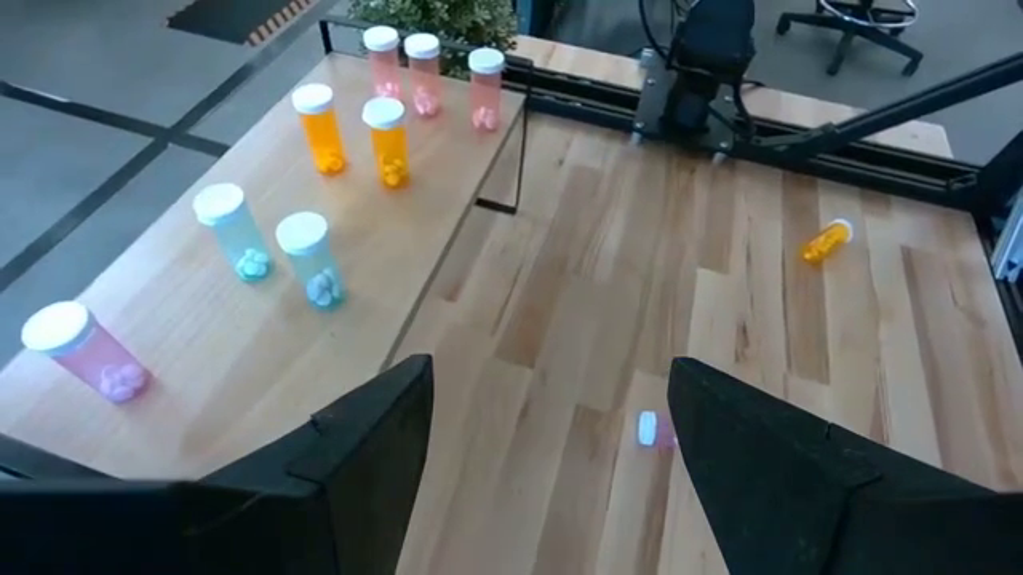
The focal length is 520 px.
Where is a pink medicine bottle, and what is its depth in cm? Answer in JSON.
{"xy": [485, 56], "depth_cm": 39.1}
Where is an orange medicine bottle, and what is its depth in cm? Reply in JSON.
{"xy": [833, 238], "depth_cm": 55.7}
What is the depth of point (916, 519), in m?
0.052
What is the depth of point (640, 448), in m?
0.427
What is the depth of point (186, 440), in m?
0.266
